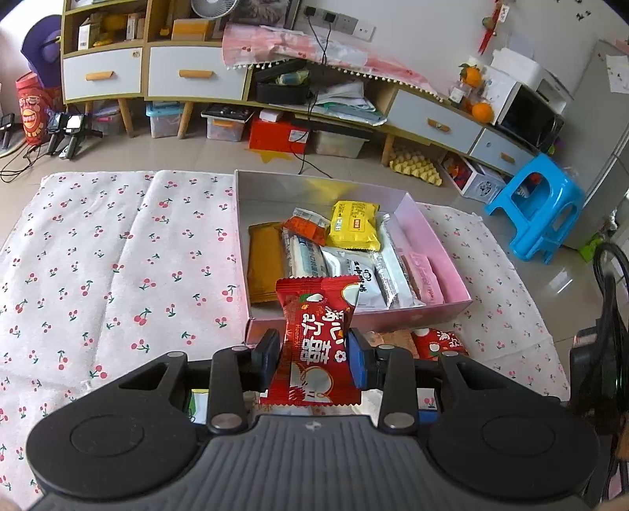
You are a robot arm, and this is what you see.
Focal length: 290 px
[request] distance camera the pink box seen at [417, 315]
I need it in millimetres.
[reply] Somewhere near 276 millimetres.
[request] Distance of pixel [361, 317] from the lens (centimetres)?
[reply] Approximately 24.8 centimetres.
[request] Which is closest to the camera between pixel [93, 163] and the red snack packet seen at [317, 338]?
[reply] The red snack packet seen at [317, 338] is closer to the camera.
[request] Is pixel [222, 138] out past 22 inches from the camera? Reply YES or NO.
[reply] YES
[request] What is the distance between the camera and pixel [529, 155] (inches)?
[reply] Its depth is about 44.9 inches.
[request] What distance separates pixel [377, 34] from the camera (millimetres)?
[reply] 940 millimetres or so.
